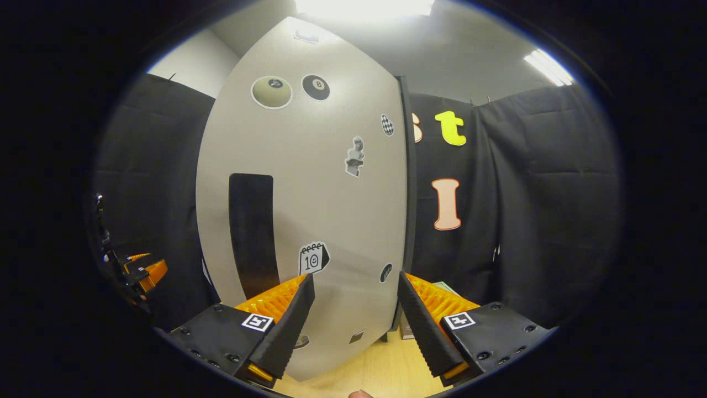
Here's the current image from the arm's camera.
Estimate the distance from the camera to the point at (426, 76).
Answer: Approximately 88.9 centimeters
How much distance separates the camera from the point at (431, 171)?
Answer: Approximately 84.0 centimeters
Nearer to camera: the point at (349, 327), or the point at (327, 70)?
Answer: The point at (327, 70)
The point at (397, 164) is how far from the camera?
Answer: Approximately 31.9 centimeters
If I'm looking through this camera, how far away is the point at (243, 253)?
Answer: Approximately 11.6 centimeters
